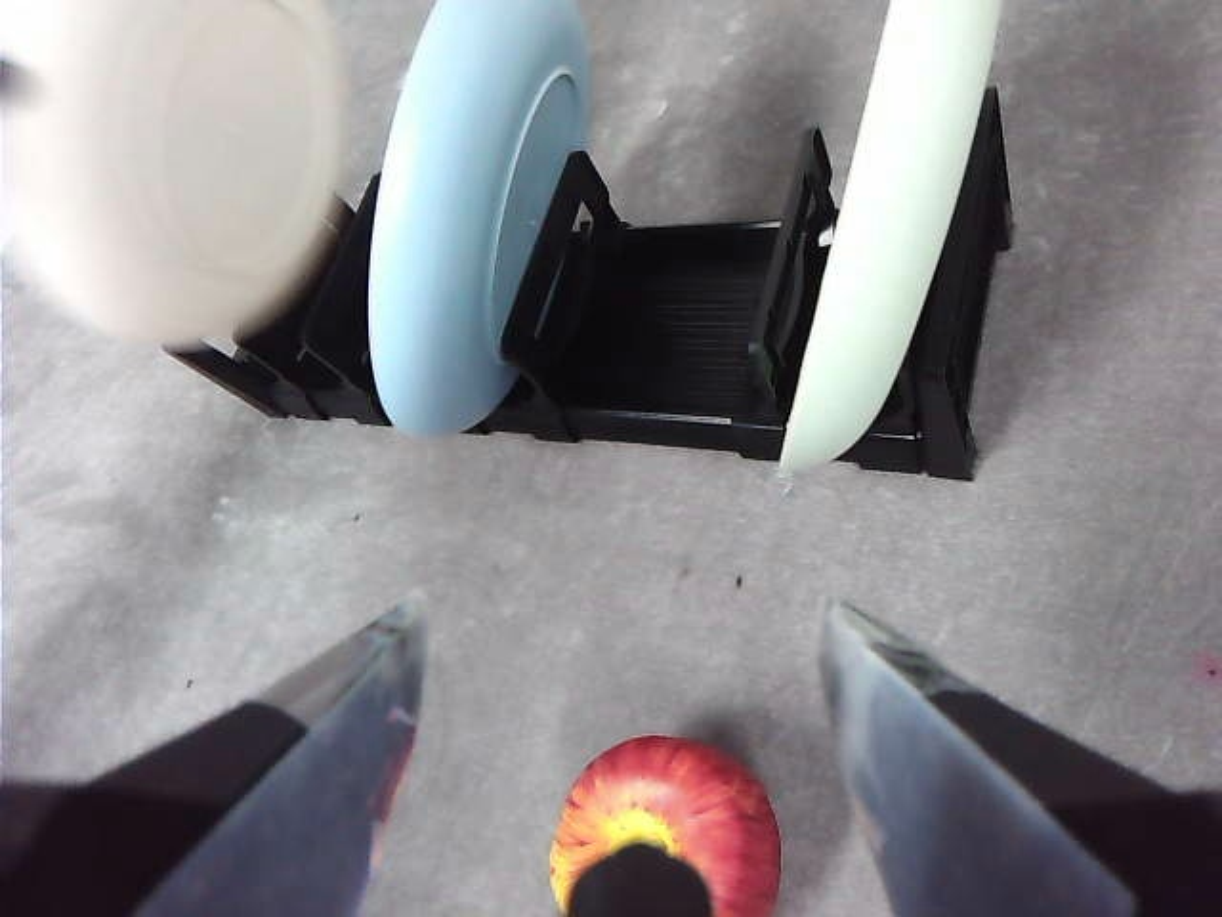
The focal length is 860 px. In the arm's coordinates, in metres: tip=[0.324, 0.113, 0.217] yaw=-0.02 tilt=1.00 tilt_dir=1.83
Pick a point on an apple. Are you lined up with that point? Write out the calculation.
Apple: at (663, 828)
Going straight down, the gripper lands at: (851, 835)
Gap right in the image ~ -0.046 m
Gap up in the image ~ -0.005 m
Image right, in the arm's axes = (cos(yaw), sin(yaw)) = (cos(-0.02), sin(-0.02)) = (1.000, -0.020)
Image up, in the arm's axes = (-sin(yaw), cos(yaw)) = (0.020, 1.000)
Move = gap right * image right + gap up * image up = -0.046 * (1.000, -0.020) + (-0.005) * (0.020, 1.000) = (-0.046, -0.004) m
Target = tip + move = (0.324, 0.113) + (-0.046, -0.004) = (0.278, 0.109) m
Distance to move = sqrt((-0.046)**2 + (-0.004)**2) = 0.046 m
Lined up (within 0.02 m)? 0.046 >= 0.02, so no
